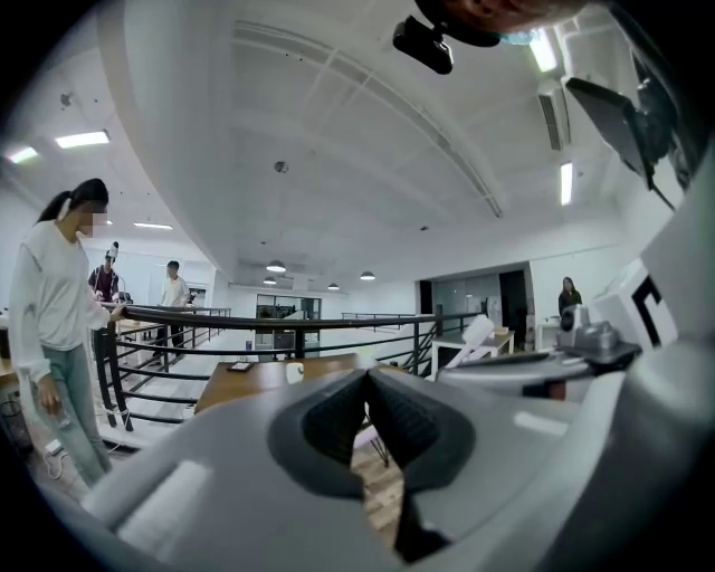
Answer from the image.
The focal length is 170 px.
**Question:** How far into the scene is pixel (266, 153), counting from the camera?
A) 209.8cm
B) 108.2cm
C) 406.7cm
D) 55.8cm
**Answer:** A) 209.8cm

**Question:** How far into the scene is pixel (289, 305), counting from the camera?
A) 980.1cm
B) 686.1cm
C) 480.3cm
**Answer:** B) 686.1cm

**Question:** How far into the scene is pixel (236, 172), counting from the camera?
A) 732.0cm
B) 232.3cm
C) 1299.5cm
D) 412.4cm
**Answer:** B) 232.3cm

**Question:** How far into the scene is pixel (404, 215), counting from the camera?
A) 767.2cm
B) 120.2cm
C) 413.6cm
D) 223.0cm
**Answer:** C) 413.6cm

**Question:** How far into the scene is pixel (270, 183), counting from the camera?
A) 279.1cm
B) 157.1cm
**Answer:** A) 279.1cm

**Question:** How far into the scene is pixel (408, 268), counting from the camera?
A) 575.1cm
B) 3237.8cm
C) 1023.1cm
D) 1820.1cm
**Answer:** A) 575.1cm

